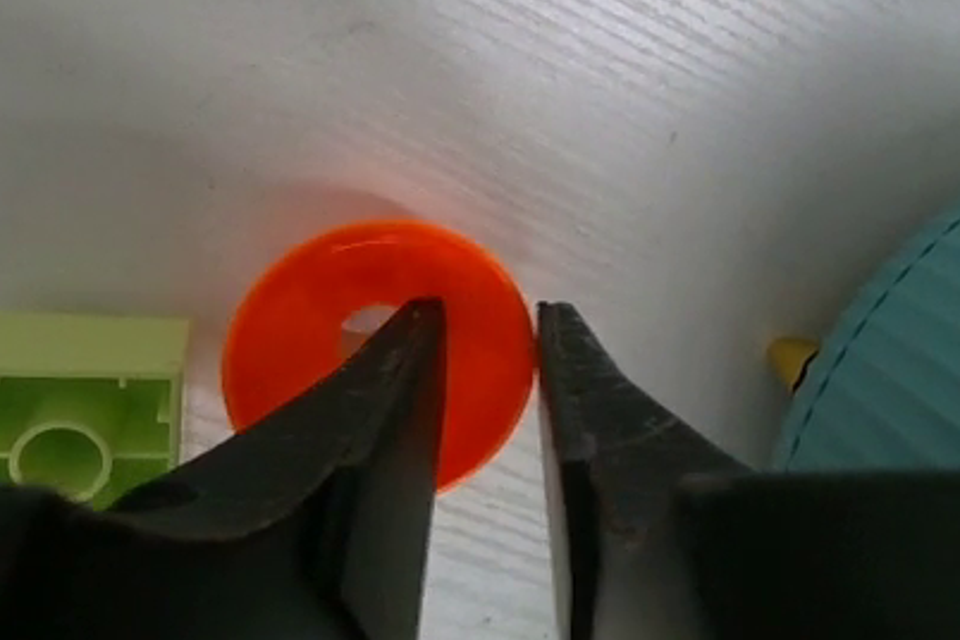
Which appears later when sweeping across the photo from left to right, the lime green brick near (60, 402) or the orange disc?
the orange disc
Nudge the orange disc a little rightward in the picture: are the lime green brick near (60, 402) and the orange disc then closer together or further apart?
further apart
